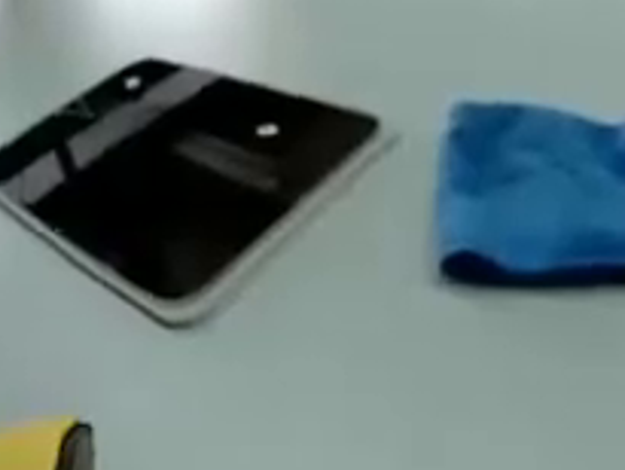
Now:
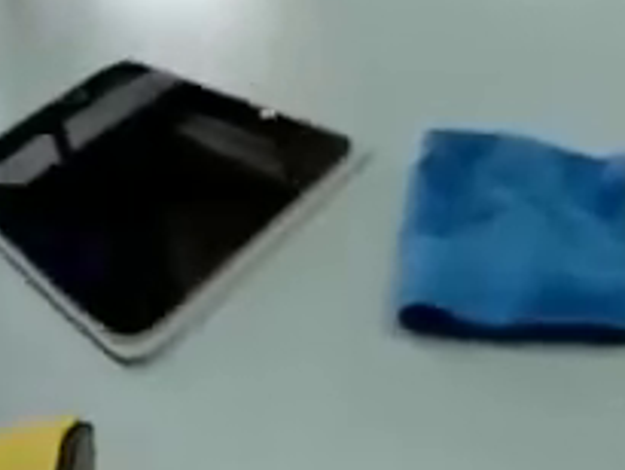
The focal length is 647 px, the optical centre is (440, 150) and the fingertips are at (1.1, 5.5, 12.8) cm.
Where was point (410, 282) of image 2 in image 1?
[450, 235]
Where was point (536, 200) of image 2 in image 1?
[560, 163]
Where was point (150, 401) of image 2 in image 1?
[192, 366]
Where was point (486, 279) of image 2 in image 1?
[520, 231]
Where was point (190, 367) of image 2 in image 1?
[234, 331]
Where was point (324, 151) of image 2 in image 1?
[348, 135]
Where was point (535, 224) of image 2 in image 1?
[561, 183]
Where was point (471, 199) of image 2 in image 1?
[499, 165]
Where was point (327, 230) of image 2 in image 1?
[361, 200]
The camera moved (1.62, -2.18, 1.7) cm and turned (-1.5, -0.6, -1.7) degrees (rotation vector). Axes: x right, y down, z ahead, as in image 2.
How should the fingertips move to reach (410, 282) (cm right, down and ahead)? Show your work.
Same point in image 1: (450, 235)
Lens distortion: small
With the camera's turn undone = (450, 235) rotated by (1.5, 0.6, 1.7) degrees = (454, 218)
Shift in y = 218 − 282 = -64 px
Pixels from centre = 218 − 150 = 68 px
Depth = (focal length × move down − pixels from centre × move ahead) / shift = (647 × (-2.18) − 68 × 1.7) / (-64) = (-1410.46 − 115.6) / (-64) = -1526.06 / (-64) = 23.8 cm
Right of the camera = (x − centre x) × depth / focal length = (410 − 440) × 23.8 / 647 = -1.1 cm
Down from the camera = (y − centre y) × depth / focal length = (282 − 150) × 23.8 / 647 = 4.9 cm
Offset = (right, down, depth) − fingertips = (-1.1, 4.9, 23.8) − (1.1, 5.5, 12.8) = (-2.2, -0.6, 11.0) cm
Between the fingers? no
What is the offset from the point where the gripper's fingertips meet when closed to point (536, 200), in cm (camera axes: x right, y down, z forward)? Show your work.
Same point in image 1: (560, 163)
Lens distortion: small
With the camera's turn undone = (560, 163) rotated by (1.5, 0.6, 1.7) degrees = (567, 150)
Shift in y = 150 − 200 = -50 px
Pixels from centre = 150 − 150 = 0 px
Depth = (focal length × move down − pixels from centre × move ahead) / shift = (647 × (-2.18) − 0 × 1.7) / (-50) = (-1410.46 − 0) / (-50) = -1410.46 / (-50) = 28.2 cm
Right of the camera = (x − centre x) × depth / focal length = (536 − 440) × 28.2 / 647 = 4.2 cm
Down from the camera = (y − centre y) × depth / focal length = (200 − 150) × 28.2 / 647 = 2.2 cm
Offset = (right, down, depth) − fingertips = (4.2, 2.2, 28.2) − (1.1, 5.5, 12.8) = (3.1, -3.3, 15.4) cm
Between the fingers? no
